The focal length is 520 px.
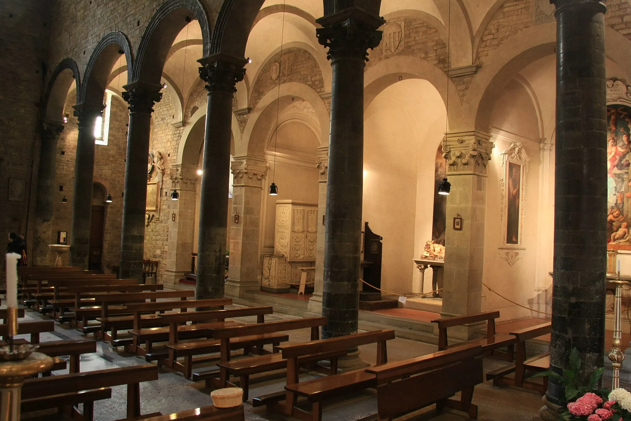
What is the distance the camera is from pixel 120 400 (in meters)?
5.38

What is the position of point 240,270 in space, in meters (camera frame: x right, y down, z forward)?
(-2.10, 1.69, 14.49)

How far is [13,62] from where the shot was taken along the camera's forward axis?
57.9ft

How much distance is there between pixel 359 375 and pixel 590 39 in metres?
3.91

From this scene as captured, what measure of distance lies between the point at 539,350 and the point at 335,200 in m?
4.62

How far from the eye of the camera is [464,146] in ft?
33.2

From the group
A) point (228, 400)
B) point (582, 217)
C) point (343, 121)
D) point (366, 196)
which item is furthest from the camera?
point (366, 196)

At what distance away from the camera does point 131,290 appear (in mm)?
9885

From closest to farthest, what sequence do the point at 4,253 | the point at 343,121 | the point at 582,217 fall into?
the point at 582,217 < the point at 343,121 < the point at 4,253

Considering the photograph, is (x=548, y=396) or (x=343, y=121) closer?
(x=548, y=396)

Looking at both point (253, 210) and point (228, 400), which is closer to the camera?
point (228, 400)

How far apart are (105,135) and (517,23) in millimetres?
17198

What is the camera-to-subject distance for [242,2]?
31.8 feet

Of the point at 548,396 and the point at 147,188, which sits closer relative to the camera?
the point at 548,396

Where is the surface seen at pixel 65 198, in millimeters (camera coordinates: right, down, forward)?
(-9541, -460, 19780)

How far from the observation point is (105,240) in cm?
2095

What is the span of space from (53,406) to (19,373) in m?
2.61

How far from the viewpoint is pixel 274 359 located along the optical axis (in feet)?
18.8

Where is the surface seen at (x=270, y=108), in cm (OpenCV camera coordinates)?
(-128, -291, 1466)

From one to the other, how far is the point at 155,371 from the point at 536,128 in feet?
36.5

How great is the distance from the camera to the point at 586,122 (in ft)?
15.5

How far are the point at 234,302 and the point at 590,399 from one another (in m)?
10.9

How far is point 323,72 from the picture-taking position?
41.4 feet
